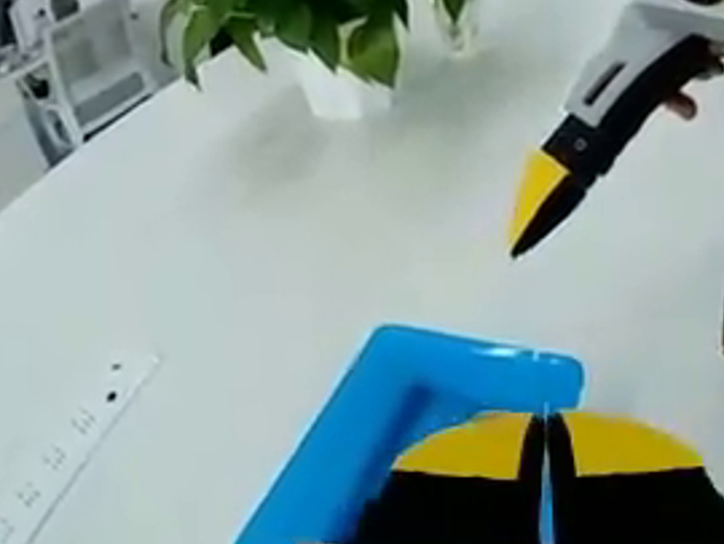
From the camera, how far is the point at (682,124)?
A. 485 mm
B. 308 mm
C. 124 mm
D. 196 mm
A
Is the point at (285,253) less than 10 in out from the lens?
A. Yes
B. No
B
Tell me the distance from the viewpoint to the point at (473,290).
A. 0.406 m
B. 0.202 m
A
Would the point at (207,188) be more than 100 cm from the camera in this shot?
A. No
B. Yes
A
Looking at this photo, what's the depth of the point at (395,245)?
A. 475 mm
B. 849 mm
A
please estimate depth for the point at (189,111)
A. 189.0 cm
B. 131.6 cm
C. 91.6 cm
C
